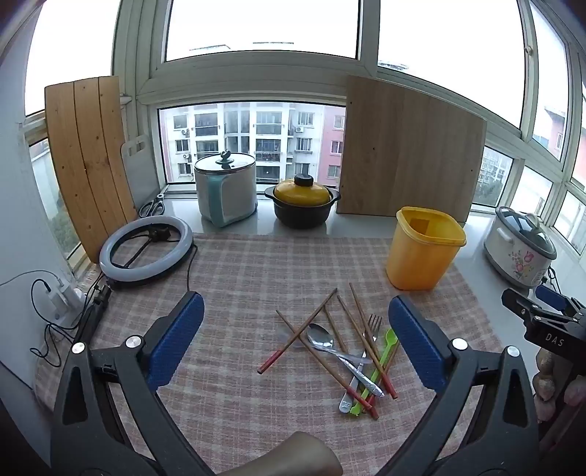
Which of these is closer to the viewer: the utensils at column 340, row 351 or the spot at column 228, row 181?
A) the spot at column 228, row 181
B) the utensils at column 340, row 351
B) the utensils at column 340, row 351
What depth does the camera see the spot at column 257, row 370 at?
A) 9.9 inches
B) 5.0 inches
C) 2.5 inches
A) 9.9 inches
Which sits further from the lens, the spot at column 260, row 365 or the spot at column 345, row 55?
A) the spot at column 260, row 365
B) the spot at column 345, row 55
B) the spot at column 345, row 55
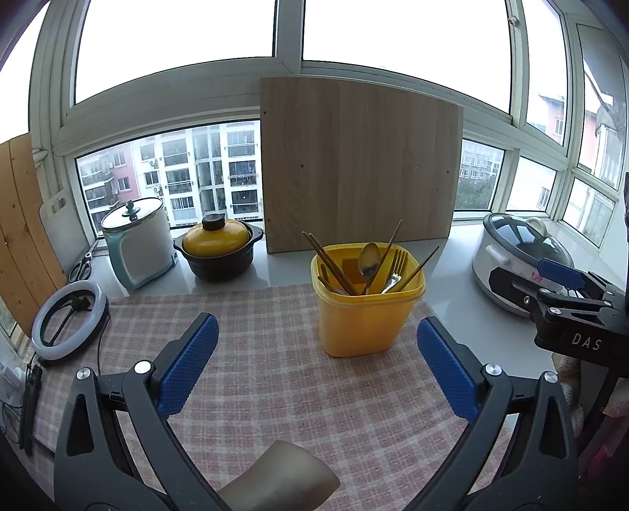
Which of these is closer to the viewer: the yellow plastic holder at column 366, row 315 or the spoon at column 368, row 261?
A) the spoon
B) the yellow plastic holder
B) the yellow plastic holder
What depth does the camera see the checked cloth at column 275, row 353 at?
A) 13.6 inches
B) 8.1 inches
A) 13.6 inches
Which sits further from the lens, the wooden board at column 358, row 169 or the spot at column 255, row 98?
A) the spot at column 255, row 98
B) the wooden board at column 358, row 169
B) the wooden board at column 358, row 169
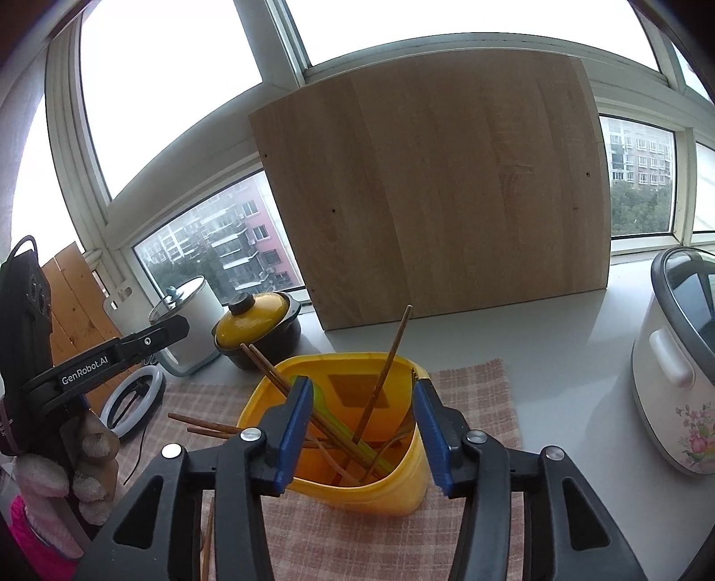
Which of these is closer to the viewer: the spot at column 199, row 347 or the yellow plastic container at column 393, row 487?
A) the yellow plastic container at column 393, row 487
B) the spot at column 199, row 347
A) the yellow plastic container at column 393, row 487
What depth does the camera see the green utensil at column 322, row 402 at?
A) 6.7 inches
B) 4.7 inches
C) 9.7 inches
C) 9.7 inches
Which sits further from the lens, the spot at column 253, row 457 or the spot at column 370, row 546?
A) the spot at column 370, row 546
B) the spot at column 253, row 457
A) the spot at column 370, row 546
